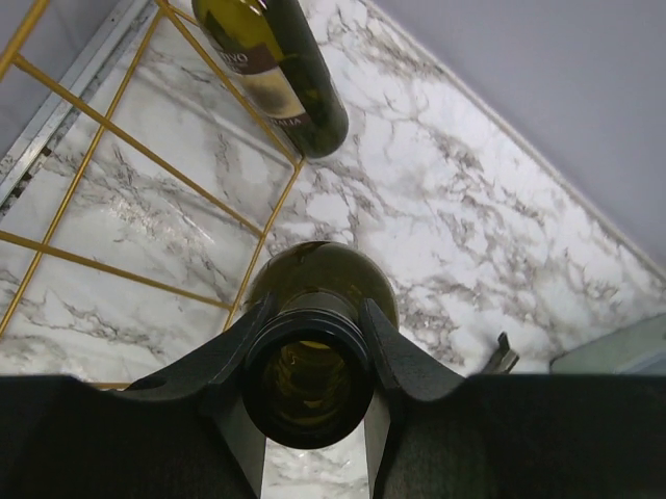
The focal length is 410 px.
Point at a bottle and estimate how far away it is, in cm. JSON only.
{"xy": [264, 41], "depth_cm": 29.7}
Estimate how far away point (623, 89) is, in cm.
46.8
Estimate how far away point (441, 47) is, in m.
0.540
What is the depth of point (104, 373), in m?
0.398
